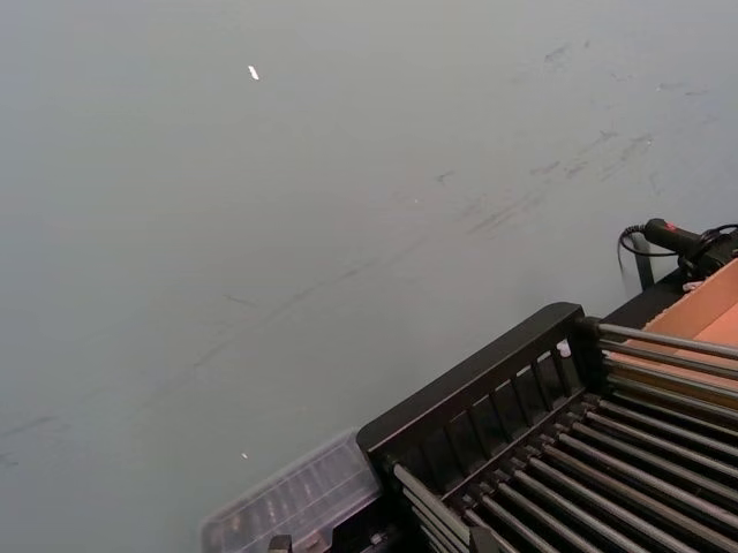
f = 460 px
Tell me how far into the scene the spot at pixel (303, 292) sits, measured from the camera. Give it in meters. The spot at pixel (303, 292) sits about 0.435m away.
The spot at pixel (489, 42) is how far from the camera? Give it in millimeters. It's about 415mm away.
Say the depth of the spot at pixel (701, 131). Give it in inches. Close to 22.8in.
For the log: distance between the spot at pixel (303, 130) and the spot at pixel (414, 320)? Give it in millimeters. Roughly 225mm.
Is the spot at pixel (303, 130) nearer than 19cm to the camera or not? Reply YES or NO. NO.
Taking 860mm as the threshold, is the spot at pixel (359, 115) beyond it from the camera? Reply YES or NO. NO.
